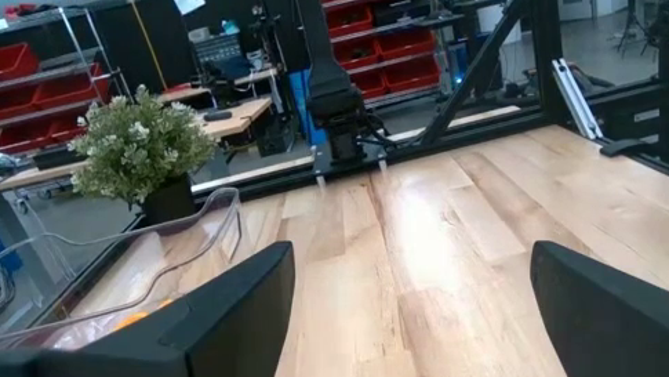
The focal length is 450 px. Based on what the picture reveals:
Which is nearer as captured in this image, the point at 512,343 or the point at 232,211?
the point at 512,343

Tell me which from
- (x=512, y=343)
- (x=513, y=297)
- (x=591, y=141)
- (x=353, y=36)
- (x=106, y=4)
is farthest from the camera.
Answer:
(x=106, y=4)

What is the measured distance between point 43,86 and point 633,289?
4455 mm

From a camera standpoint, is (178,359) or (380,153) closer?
(178,359)

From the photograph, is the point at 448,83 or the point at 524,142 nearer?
the point at 524,142

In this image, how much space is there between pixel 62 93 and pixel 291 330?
13.478 ft

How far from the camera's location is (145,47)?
13.050ft

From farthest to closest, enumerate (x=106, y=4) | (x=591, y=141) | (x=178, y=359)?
(x=106, y=4) → (x=591, y=141) → (x=178, y=359)

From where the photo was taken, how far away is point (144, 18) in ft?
12.870

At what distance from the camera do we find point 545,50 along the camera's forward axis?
2.340 ft

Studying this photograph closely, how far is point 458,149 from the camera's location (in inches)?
29.34

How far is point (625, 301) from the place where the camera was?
70 millimetres

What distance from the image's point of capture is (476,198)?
56.0cm

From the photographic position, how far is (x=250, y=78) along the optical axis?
349.0 centimetres

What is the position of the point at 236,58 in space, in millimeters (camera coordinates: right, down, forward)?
(-780, -1046, 3677)

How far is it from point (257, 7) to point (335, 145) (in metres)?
3.412

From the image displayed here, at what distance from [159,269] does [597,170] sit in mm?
587

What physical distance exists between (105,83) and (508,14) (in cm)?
378.1

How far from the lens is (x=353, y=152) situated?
762 millimetres

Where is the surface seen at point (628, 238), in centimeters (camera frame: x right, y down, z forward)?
(27.7, 4.7, 39.6)

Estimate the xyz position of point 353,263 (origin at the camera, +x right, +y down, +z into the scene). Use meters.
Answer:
(0.022, 0.082, 0.497)

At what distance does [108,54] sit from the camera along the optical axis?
3988mm

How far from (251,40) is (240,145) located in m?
1.790
